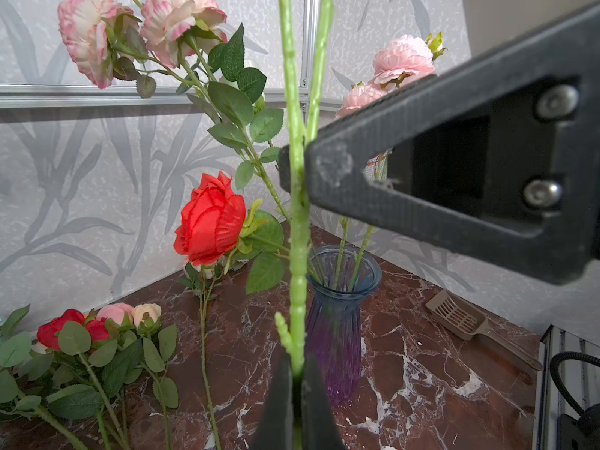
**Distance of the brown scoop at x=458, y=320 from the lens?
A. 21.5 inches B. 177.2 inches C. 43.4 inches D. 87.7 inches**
A. 21.5 inches

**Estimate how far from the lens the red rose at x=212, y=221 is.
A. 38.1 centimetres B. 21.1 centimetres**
B. 21.1 centimetres

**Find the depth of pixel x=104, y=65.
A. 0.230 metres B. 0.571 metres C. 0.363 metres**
A. 0.230 metres

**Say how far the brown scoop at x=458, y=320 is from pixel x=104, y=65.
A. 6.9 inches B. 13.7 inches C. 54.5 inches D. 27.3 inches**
D. 27.3 inches

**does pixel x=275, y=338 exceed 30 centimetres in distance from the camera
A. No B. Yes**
B. Yes

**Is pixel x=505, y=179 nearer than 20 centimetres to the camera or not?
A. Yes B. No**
A. Yes

